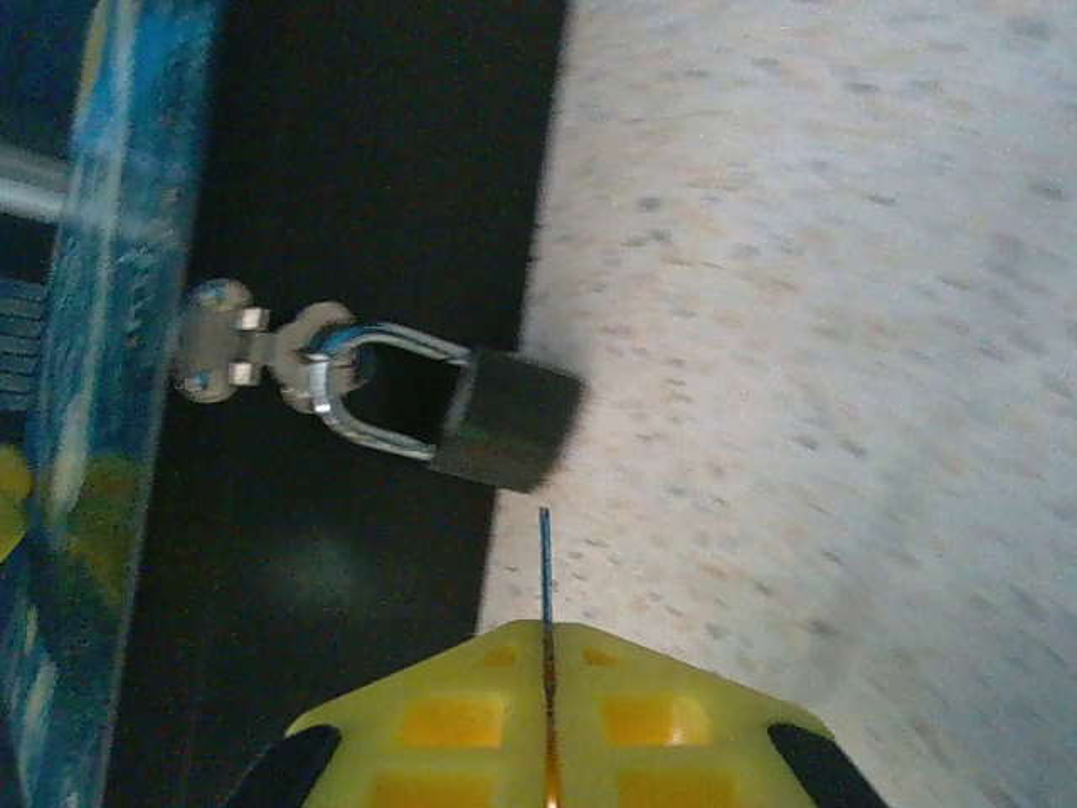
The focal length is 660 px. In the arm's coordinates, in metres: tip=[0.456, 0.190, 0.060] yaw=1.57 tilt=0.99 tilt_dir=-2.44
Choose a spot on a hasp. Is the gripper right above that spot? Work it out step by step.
Hasp: pixel (228, 357)
Spot straight below the gripper: (725, 630)
Gap right in the picture ≈ -0.055 m
Gap up in the picture ≈ 0.051 m
Picture right, in the arm's axes = (cos(yaw), sin(yaw)) = (cos(1.57), sin(1.57)) = (0.001, 1.000)
Picture up, in the arm's axes = (-sin(yaw), cos(yaw)) = (-1.000, 0.001)
Move = gap right × picture right + gap up × picture up = -0.055 × (0.001, 1.000) + 0.051 × (-1.000, 0.001) = (-0.051, -0.055) m
Goal = tip + move = (0.456, 0.190) + (-0.051, -0.055) = (0.405, 0.135) m
Distance to move = √((-0.051)² + (-0.055)²) = 0.075 m
Lined up (within 0.02 m)? 0.075 ≥ 0.02, so no
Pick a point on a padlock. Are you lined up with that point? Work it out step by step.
Padlock: pixel (510, 419)
Spot straight below the gripper: (725, 630)
Gap right in the picture ≈ -0.040 m
Gap up in the picture ≈ 0.045 m
Picture right, in the arm's axes = (cos(yaw), sin(yaw)) = (cos(1.57), sin(1.57)) = (0.001, 1.000)
Picture up, in the arm's axes = (-sin(yaw), cos(yaw)) = (-1.000, 0.001)
Move = gap right × picture right + gap up × picture up = -0.040 × (0.001, 1.000) + 0.045 × (-1.000, 0.001) = (-0.045, -0.040) m
Goal = tip + move = (0.456, 0.190) + (-0.045, -0.040) = (0.411, 0.150) m
Distance to move = √((-0.045)² + (-0.040)²) = 0.060 m
Lined up (within 0.02 m)? 0.060 ≥ 0.02, so no
